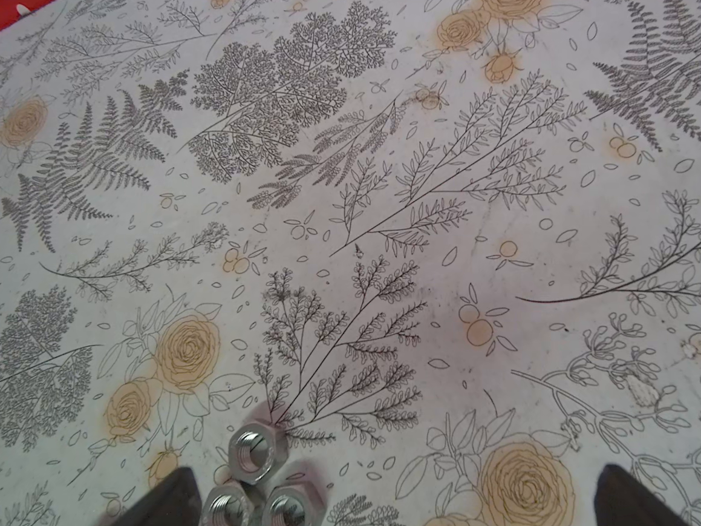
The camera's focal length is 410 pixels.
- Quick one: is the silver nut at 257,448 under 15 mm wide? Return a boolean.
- false
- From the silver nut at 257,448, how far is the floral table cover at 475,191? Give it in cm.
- 16.6 cm
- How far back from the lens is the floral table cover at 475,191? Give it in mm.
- 222 mm
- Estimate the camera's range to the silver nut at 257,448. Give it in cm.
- 19.8 cm
